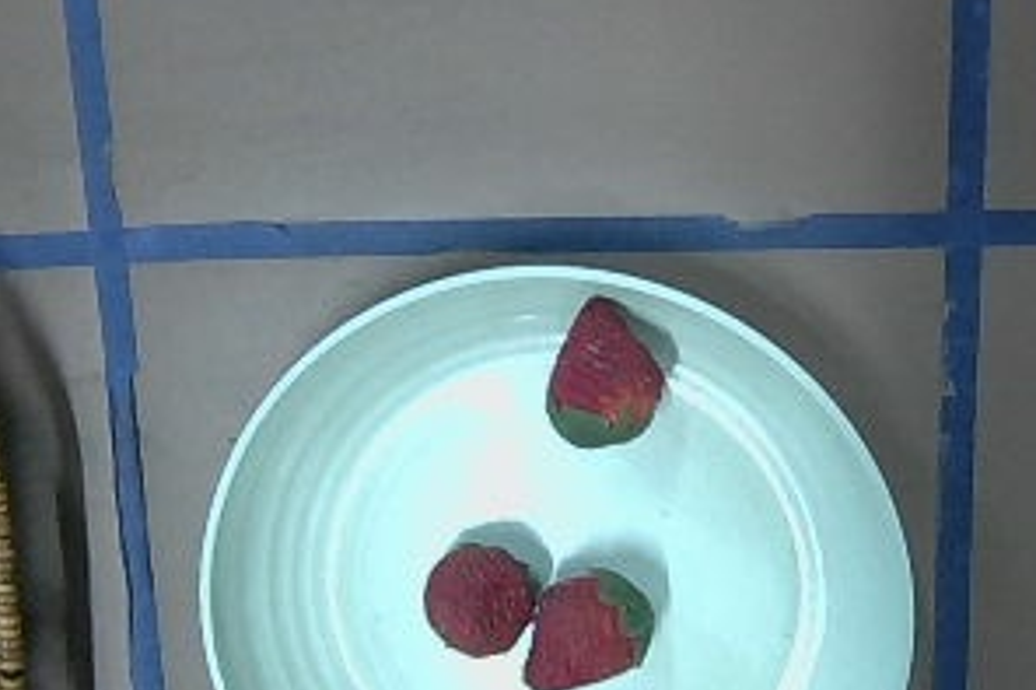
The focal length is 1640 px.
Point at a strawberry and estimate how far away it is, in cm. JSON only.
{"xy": [603, 394], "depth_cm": 42.1}
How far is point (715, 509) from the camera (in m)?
0.453
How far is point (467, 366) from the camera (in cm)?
44.5
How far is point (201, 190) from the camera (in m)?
0.452
